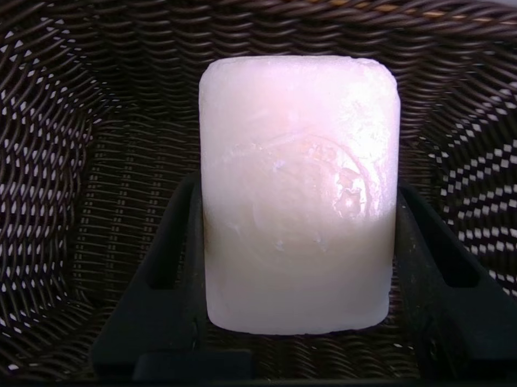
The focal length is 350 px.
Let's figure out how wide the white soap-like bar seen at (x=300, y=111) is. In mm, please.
That'd be about 64 millimetres.
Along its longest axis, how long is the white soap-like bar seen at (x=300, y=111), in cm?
close to 9 centimetres
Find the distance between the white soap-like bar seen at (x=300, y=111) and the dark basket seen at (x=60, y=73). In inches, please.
roughly 7 inches
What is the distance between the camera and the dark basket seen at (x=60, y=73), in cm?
Estimated at 20 centimetres.
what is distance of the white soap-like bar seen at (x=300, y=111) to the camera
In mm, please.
That's 110 millimetres.
